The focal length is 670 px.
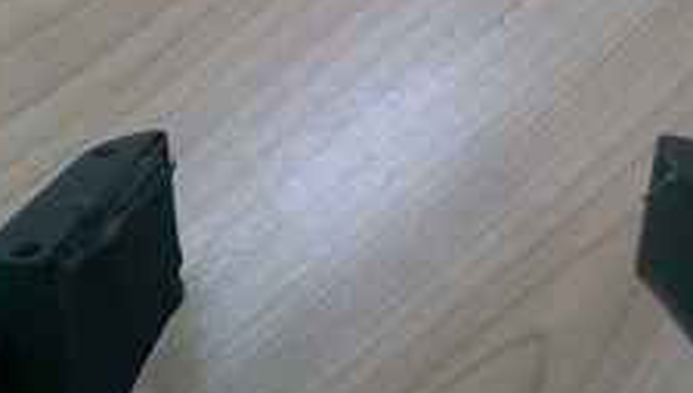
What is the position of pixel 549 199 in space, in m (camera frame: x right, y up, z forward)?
(0.042, -0.001, 0.139)

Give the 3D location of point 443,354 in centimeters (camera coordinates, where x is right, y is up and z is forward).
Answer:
(1.8, -2.9, 12.4)

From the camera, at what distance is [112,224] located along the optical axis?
0.084 metres

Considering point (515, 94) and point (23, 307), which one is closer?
point (23, 307)

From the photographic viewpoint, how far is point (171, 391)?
0.116 metres

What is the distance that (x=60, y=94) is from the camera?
13.5 centimetres

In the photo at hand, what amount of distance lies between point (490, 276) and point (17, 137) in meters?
0.095

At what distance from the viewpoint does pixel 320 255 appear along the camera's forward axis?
0.422ft

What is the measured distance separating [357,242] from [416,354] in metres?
0.024

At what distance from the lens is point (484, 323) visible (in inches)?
5.01

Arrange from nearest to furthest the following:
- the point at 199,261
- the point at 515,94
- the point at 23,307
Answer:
the point at 23,307 → the point at 199,261 → the point at 515,94

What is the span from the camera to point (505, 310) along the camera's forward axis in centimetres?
12.9

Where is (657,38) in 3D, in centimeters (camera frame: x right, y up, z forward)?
(7.6, 3.8, 16.0)

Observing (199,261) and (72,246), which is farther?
(199,261)

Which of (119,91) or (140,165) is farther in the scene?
(119,91)

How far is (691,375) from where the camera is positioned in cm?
12.8

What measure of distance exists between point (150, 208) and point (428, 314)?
57 millimetres

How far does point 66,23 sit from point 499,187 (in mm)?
97

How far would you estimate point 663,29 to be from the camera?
0.161m

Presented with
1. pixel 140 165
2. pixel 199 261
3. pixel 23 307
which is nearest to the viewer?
pixel 23 307

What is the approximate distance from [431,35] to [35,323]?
10.8cm

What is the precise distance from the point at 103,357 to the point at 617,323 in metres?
0.096

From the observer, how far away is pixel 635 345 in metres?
0.129
